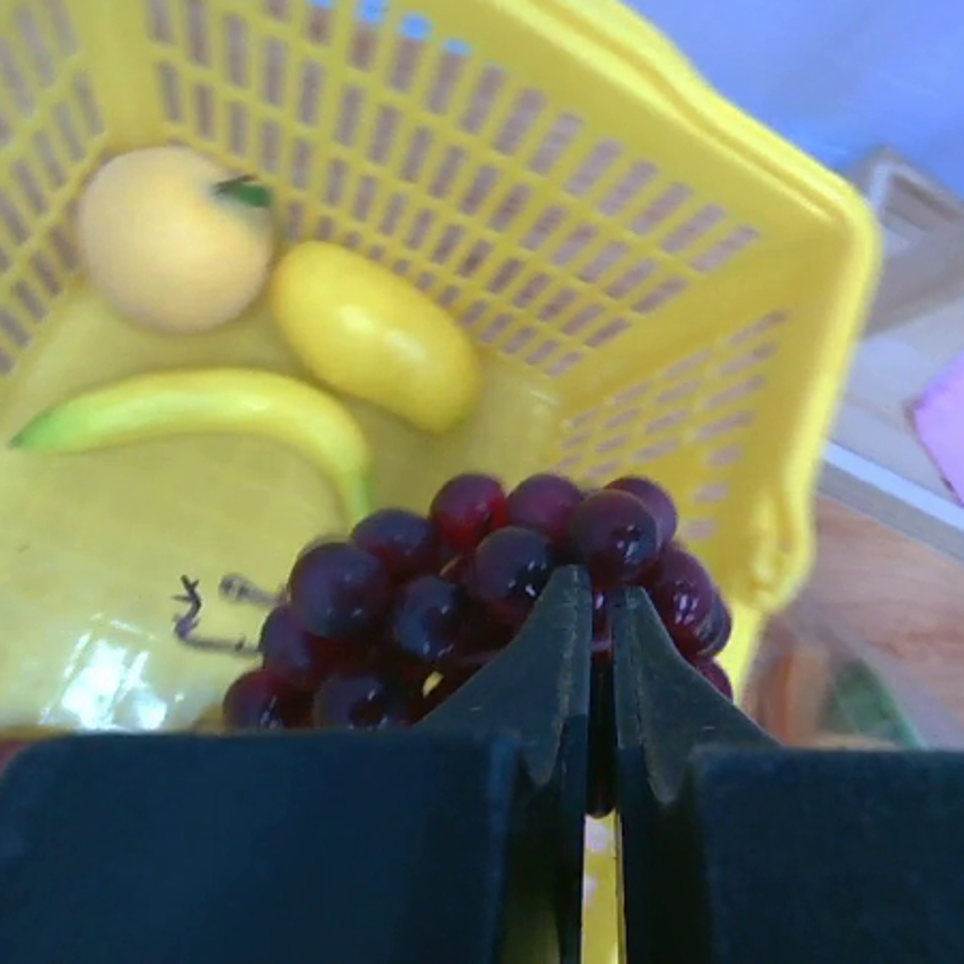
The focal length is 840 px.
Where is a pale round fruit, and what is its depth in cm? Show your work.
Pixel: (174, 255)
Opposite edges: (109, 303), (217, 194)
Size in the image = sqrt((217 - 109)^2 + (303 - 194)^2) = 153 px
Actual size: about 7.2 cm
Distance from the camera = focal length * actual size / size in the image = 840 * 7.2 / 153 = 39.5 cm
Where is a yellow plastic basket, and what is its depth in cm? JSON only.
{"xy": [659, 272], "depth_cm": 37.2}
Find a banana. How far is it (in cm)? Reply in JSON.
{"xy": [159, 405], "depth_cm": 38.8}
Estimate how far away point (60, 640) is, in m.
0.388
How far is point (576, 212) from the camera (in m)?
0.350
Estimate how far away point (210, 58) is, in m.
0.329
